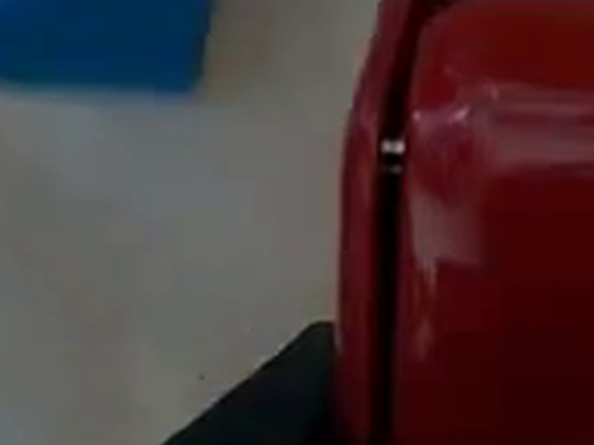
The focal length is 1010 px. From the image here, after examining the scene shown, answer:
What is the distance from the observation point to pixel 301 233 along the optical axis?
0.711 feet

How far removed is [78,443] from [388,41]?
218 mm

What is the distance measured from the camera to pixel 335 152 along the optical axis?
0.21 m

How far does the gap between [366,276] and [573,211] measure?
17mm

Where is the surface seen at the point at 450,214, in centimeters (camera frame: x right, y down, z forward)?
(1.2, -0.1, 7.4)

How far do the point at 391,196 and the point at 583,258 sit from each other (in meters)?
0.02

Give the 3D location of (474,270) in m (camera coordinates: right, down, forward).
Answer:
(0.014, 0.004, 0.074)

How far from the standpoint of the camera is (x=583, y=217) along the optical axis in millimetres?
72

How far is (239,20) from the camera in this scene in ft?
0.74

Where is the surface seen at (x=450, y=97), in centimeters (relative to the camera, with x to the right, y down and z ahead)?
(1.2, -0.9, 7.5)

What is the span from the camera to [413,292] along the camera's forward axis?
76 mm

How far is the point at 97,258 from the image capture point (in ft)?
0.88

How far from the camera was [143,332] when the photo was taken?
25.7cm

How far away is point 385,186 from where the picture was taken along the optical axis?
78mm

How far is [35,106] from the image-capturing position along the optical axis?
0.28 m

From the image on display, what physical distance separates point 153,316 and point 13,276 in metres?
0.06
